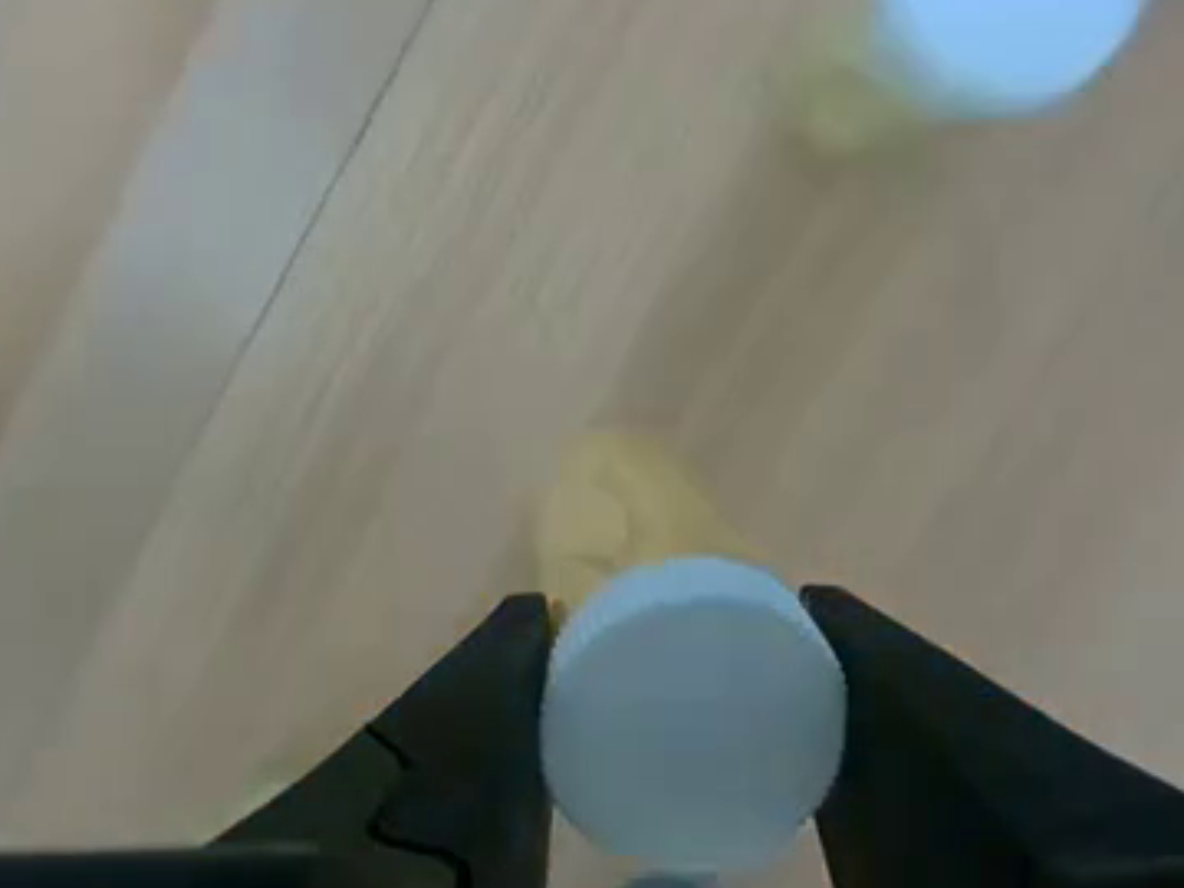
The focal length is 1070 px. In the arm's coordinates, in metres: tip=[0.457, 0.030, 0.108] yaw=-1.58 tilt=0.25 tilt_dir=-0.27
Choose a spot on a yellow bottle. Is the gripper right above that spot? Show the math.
Yellow bottle: pixel (695, 715)
Going straight down, the gripper lands at: (668, 643)
Error right in the image ≈ -0.002 m
Error up in the image ≈ 0.000 m
Image right, in the arm's axes = (cos(yaw), sin(yaw)) = (cos(-1.58), sin(-1.58)) = (-0.009, -1.000)
Image up, in the arm's axes = (-sin(yaw), cos(yaw)) = (1.000, -0.009)
Move = error right * image right + error up * image up = -0.002 * (-0.009, -1.000) + 0.000 * (1.000, -0.009) = (0.000, 0.002) m
New position = tip + move = (0.457, 0.030) + (0.000, 0.002) = (0.457, 0.032) m
Length of the move = sqrt(0.000^2 + 0.002^2) = 0.002 m
Lined up (within 0.02 m)? 0.002 < 0.02, so yes
